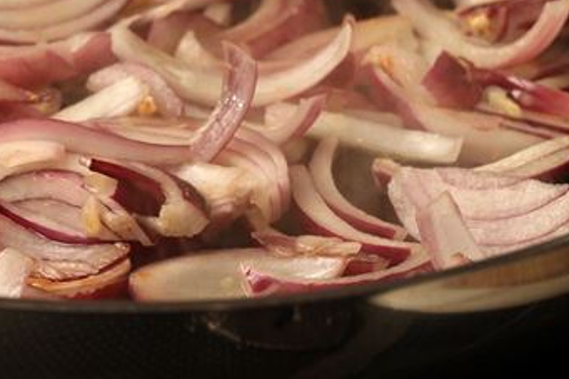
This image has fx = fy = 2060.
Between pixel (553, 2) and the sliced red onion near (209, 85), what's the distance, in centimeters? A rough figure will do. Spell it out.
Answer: nine centimetres
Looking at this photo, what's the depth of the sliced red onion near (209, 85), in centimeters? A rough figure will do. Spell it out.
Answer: fifty-one centimetres
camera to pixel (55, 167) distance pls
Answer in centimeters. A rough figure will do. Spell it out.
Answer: forty-seven centimetres
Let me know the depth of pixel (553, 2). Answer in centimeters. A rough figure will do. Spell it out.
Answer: fifty-three centimetres
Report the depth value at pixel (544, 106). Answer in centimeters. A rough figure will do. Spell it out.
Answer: fifty-one centimetres
